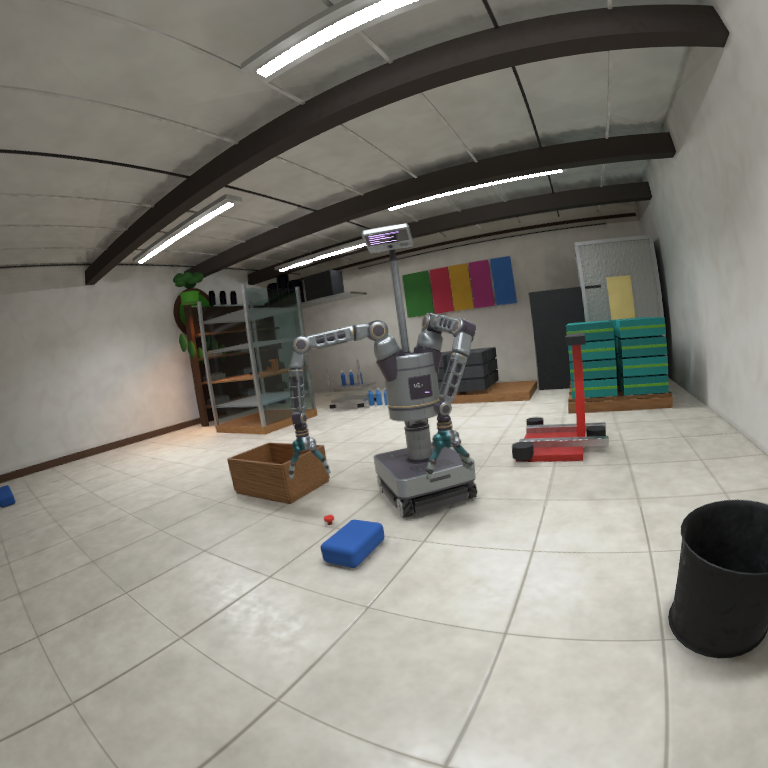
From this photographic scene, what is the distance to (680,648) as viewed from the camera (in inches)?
31.62

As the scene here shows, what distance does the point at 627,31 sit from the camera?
4.255 ft

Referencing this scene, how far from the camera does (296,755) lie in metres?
0.72

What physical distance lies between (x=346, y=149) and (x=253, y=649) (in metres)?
4.42

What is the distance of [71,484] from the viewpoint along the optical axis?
3.52 metres

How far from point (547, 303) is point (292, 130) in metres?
4.61

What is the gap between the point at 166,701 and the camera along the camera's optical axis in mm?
875

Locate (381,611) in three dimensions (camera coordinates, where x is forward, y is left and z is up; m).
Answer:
(1.430, 0.011, -0.960)

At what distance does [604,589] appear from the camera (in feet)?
4.13

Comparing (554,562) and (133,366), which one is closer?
(554,562)

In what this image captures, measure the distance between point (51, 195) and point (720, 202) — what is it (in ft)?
20.59

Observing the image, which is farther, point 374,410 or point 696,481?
point 374,410

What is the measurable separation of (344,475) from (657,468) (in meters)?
2.54

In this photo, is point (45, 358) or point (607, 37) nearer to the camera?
point (607, 37)

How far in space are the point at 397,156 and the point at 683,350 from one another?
457.1cm

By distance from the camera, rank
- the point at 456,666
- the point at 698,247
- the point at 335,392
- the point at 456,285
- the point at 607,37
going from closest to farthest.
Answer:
the point at 456,666
the point at 607,37
the point at 698,247
the point at 456,285
the point at 335,392

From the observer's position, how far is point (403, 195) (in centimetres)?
449.6

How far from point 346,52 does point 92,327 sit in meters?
5.85

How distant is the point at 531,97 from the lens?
9.084 ft

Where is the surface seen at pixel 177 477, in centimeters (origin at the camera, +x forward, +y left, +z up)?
(364.2, 221.7, -100.4)

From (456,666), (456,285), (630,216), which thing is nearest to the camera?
(456,666)

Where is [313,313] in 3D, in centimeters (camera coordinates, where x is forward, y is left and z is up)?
(955.5, 179.1, 179.1)

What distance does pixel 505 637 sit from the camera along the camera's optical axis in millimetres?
1152
